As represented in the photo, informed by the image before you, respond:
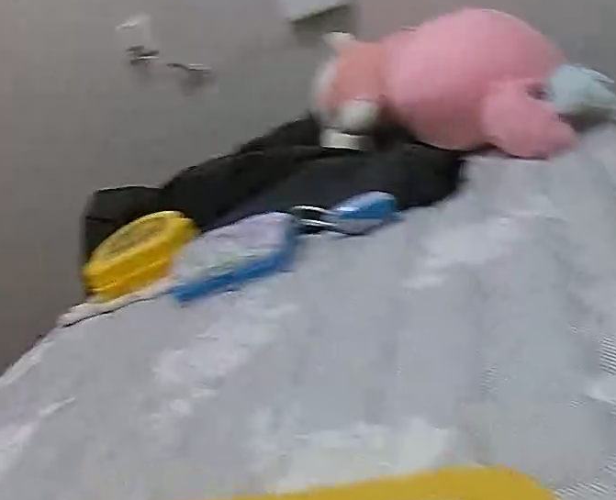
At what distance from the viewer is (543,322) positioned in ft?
1.44

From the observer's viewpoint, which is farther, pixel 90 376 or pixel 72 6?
pixel 72 6

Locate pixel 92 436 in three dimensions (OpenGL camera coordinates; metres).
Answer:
(-0.181, -0.142, -0.526)

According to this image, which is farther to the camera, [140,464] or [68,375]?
[68,375]

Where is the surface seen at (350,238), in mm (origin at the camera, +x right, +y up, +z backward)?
(47, 12, -776)

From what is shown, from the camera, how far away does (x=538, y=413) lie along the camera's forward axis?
1.120 ft

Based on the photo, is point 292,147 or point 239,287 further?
point 292,147

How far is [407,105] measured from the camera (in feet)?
3.24

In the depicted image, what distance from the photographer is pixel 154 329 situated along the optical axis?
0.73 metres

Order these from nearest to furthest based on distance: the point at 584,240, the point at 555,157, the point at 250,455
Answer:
the point at 250,455, the point at 584,240, the point at 555,157

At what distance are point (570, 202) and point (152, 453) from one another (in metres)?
0.47

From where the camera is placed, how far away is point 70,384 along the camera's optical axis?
2.186 ft

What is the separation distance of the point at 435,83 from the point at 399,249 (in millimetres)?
367

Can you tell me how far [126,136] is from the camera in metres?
1.45

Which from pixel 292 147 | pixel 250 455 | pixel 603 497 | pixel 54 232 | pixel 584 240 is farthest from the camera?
pixel 54 232

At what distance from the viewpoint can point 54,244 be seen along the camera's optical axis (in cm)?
158.2

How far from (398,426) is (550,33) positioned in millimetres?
997

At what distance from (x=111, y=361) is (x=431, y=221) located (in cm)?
37.0

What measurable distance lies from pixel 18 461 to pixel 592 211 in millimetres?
571

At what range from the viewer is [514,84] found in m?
0.90

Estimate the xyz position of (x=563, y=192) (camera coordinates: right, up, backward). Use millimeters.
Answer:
(269, 68, -698)

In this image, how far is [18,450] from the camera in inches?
21.96

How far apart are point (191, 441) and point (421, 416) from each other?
16.8cm
